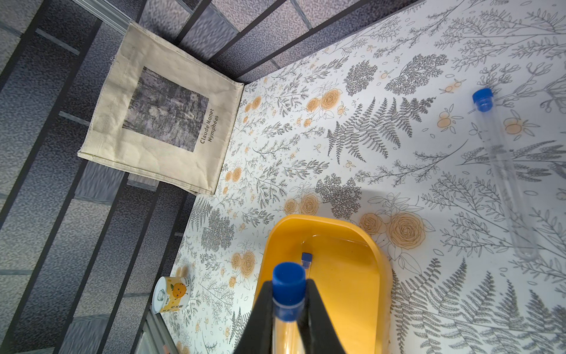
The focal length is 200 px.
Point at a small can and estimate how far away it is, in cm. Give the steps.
Pixel: (172, 291)
Opposite edges: (152, 294), (189, 295)
Span in pixels = √((189 − 152)² + (295 − 294)²) = 37 px
Real span ≈ 8.8 cm
Depth = focal length × real span ÷ span in pixels = 200 × 8.8 ÷ 37 = 47.6 cm
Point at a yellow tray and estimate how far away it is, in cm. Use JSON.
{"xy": [350, 274], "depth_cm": 25.6}
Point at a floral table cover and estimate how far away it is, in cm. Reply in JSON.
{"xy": [356, 139], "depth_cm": 31.4}
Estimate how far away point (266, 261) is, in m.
0.281
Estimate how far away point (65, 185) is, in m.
0.497
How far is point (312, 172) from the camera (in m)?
0.353
